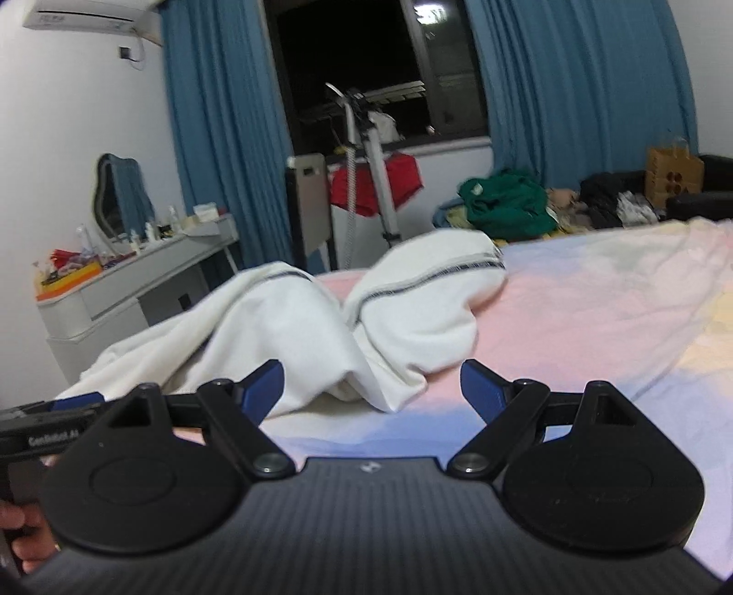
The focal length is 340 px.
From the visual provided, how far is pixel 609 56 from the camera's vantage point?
1.17m

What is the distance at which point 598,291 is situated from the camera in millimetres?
434

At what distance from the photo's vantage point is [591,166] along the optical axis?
1.46 meters

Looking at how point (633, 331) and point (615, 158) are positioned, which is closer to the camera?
point (633, 331)

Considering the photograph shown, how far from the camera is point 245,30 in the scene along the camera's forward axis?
1.64 meters

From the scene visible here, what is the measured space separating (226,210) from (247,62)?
3.399 feet

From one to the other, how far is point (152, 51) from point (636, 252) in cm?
292.5

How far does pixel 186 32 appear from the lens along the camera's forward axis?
5.394 ft

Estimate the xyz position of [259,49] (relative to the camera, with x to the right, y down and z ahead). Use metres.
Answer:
(-0.746, -1.558, 1.697)

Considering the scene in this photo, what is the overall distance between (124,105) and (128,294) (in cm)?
136.3

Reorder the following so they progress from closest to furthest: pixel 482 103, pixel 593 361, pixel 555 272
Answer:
pixel 593 361
pixel 555 272
pixel 482 103

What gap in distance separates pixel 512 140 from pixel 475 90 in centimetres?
46.1

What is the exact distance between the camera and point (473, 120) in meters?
1.77

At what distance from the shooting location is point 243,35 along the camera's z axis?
1659mm

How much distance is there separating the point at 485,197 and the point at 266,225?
139.1 cm

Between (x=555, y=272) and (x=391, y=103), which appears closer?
(x=555, y=272)

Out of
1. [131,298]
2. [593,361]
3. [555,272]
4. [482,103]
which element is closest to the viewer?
[593,361]

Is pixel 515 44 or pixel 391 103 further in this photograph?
pixel 391 103

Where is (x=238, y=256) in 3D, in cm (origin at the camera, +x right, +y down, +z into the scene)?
(-93.8, -23.3, 220.5)

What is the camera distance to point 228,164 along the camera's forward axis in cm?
199.4

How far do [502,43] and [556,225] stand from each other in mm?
1016

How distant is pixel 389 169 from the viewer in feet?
4.61

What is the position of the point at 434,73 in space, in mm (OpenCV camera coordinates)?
(356, -1296, 1709)
